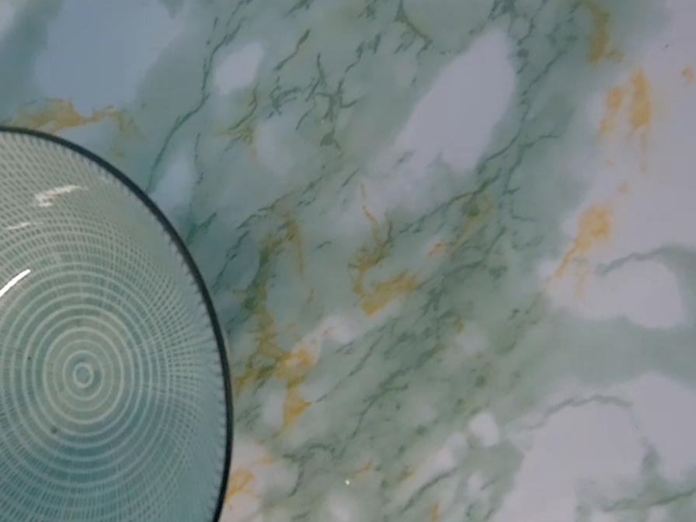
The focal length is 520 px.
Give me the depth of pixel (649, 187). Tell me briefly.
15.4 cm or so.
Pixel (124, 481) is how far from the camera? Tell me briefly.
Close to 13.4 cm.
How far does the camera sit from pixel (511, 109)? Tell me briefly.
Maybe 15.5 cm.
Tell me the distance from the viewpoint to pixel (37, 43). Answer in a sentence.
It's roughly 15.6 cm from the lens.
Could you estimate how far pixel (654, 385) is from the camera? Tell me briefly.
Depth: 15.2 cm.
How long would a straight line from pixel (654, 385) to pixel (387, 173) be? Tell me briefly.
Best guess: 8.3 cm.
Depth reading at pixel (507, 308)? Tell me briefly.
15.3 cm from the camera.
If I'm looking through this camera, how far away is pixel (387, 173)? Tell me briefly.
Close to 15.5 cm.
